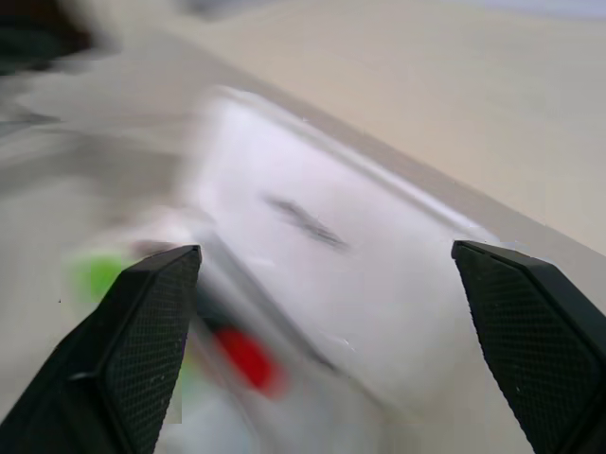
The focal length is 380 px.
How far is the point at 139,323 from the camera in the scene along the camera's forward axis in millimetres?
65

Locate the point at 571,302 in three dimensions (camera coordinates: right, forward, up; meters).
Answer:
(0.048, 0.065, -0.013)

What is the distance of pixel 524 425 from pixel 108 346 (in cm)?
7.6

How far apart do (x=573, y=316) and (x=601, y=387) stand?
11mm

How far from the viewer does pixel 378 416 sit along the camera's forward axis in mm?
170

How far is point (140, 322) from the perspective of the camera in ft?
0.214

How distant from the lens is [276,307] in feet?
0.718

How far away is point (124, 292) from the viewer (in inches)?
2.69

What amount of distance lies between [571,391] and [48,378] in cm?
8.1

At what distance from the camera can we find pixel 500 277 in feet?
0.261

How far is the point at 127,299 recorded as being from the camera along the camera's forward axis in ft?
0.219

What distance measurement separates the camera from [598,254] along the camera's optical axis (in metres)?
0.224

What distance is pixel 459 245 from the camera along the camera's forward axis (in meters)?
0.101

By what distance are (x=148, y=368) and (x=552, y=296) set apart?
73 mm

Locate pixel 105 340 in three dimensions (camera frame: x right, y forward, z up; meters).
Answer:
(-0.030, 0.058, -0.018)

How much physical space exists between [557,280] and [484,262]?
19 mm

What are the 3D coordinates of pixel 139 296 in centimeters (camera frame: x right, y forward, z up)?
(-2.8, 6.7, -1.3)
